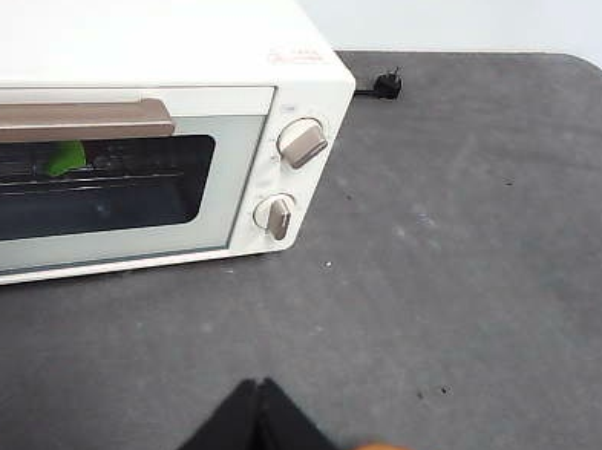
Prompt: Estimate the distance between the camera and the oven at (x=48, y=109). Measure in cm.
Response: 40.5 cm, roughly.

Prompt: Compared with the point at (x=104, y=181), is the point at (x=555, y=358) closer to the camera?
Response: nope

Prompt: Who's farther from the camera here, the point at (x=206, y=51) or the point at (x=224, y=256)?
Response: The point at (x=224, y=256), I'd say.

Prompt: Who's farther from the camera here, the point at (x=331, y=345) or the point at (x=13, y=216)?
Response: The more distant is the point at (x=331, y=345).

